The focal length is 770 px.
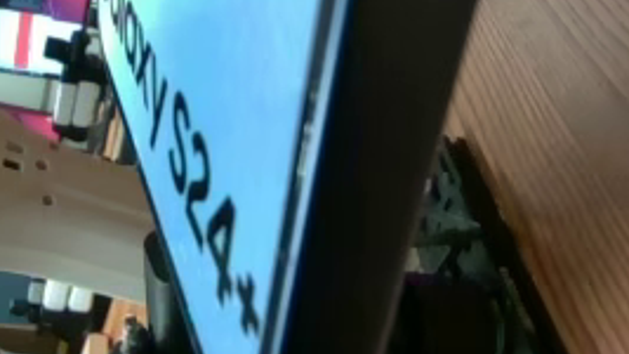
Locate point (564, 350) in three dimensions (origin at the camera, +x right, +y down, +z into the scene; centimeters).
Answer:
(14.1, 9.8, 47.5)

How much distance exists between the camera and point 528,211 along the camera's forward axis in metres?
0.519

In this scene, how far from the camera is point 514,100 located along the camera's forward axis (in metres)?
0.545

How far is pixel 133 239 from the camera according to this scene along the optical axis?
0.373 meters

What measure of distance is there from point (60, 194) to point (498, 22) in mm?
359

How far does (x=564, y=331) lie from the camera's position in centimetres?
47.6

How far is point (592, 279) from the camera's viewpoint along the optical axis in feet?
1.510

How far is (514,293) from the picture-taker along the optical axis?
0.489m

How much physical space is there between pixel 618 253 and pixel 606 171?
1.86 inches

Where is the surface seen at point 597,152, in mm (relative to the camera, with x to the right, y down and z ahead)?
(160, -16, 467)

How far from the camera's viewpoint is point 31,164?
34.1 cm

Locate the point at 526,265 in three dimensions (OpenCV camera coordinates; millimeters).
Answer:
(131, 54, 513)

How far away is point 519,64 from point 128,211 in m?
0.303

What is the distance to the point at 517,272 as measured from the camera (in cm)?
52.2

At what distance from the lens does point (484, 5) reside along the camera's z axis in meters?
0.592
